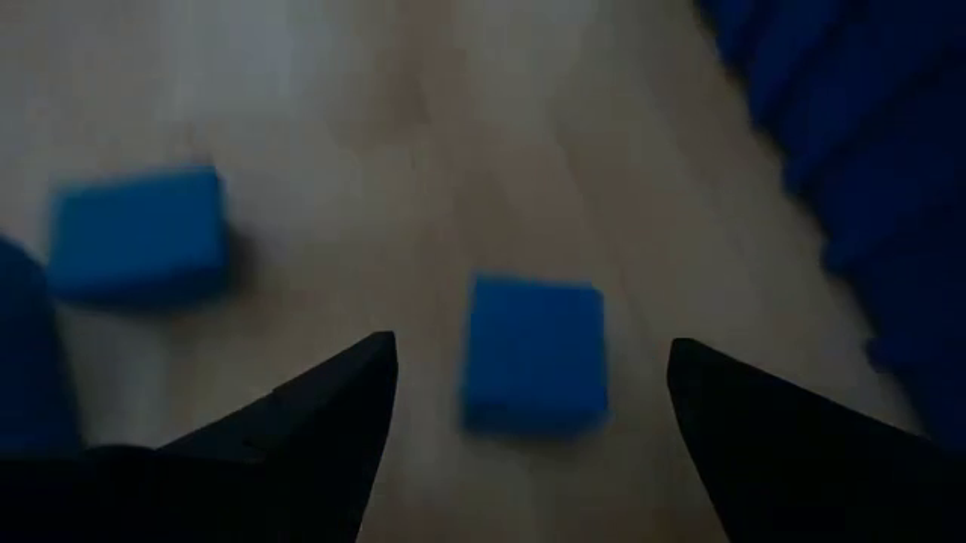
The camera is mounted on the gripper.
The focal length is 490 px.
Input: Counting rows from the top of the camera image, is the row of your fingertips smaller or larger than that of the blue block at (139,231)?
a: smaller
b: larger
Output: b
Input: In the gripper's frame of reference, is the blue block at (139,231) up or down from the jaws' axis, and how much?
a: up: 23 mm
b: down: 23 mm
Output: a
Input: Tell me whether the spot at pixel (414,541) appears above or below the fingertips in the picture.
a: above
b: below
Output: b
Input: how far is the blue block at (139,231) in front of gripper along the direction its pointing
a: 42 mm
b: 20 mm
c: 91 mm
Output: b
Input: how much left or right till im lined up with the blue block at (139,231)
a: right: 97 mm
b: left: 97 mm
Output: b
